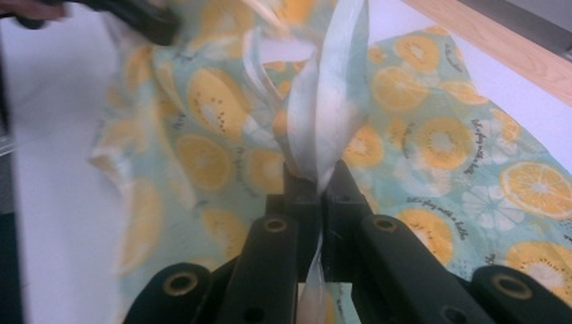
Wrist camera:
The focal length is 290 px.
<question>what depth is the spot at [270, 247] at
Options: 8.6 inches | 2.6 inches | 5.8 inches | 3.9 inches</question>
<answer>2.6 inches</answer>
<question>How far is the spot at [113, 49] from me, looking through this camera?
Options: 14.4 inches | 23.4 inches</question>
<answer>14.4 inches</answer>
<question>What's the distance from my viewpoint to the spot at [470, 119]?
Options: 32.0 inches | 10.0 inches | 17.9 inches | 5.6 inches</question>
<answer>10.0 inches</answer>
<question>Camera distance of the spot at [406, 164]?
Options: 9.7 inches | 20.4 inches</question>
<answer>9.7 inches</answer>
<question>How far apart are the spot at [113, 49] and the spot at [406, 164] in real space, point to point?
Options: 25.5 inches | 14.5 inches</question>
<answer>14.5 inches</answer>
